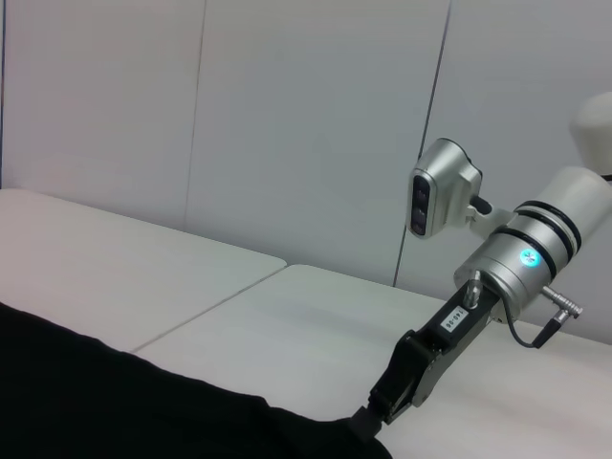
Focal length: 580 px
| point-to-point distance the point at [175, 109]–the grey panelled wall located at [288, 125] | 201 millimetres |
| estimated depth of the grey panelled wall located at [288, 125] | 924 millimetres |
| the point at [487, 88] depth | 820 millimetres |
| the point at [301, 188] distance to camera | 934 millimetres |
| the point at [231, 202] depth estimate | 978 millimetres |
